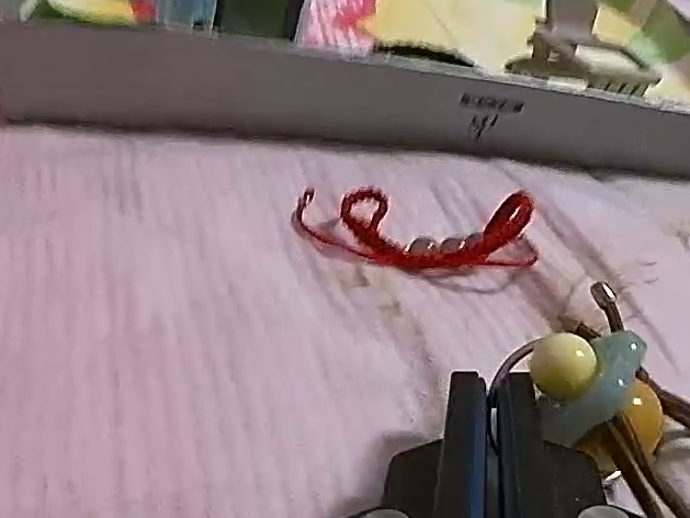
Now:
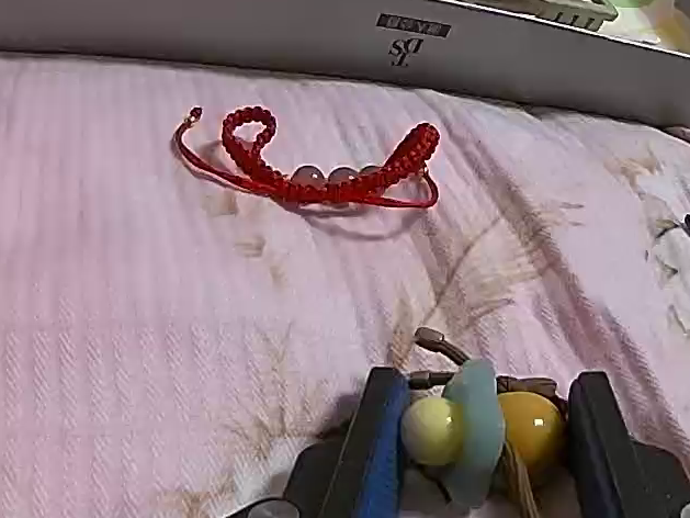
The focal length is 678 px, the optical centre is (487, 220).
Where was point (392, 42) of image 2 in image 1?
[471, 118]
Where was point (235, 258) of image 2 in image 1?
[378, 321]
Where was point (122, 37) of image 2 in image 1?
[224, 117]
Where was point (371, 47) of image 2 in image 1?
[454, 124]
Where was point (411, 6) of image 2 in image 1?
[489, 87]
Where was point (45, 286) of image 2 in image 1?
[216, 359]
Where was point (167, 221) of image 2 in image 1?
[311, 295]
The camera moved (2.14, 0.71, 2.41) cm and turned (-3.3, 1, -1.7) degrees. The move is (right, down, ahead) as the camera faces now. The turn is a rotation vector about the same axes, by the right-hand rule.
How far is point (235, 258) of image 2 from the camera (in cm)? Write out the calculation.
Match in image 1: (378, 321)
Lens distortion: too large to triangulate
Depth ≈ 12.4 cm
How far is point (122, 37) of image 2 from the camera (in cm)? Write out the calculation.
Match in image 1: (224, 117)
Lens distortion: too large to triangulate
Depth ≈ 16.9 cm
